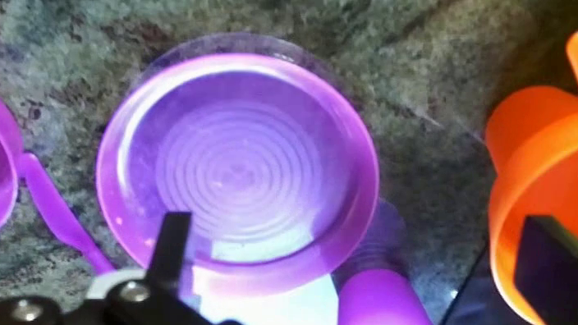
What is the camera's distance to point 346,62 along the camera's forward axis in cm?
38.0

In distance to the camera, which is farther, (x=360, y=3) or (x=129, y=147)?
(x=129, y=147)

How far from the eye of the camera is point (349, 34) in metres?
0.372

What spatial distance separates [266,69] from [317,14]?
0.044 m

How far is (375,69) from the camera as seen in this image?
0.382 m

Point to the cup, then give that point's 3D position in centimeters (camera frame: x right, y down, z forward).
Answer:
(387, 314), at (6.3, 9.8, 39.3)

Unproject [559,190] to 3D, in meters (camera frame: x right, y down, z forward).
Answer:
(0.141, 0.015, 0.330)

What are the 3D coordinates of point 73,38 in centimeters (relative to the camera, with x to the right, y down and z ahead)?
(-13.4, -7.7, 36.6)

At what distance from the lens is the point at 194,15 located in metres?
0.362

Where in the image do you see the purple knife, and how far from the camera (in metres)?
(59, 220), 0.424 metres

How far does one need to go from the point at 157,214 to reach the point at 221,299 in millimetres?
92

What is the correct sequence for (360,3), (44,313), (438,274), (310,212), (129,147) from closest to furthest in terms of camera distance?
(44,313) → (360,3) → (129,147) → (310,212) → (438,274)

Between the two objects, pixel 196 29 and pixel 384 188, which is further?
pixel 384 188

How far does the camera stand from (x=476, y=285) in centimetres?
46.0

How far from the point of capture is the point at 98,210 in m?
0.425

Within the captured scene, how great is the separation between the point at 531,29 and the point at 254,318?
0.934ft

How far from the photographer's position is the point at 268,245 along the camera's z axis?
0.439 metres

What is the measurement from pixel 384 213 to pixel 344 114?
0.301ft

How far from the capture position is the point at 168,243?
0.133 m
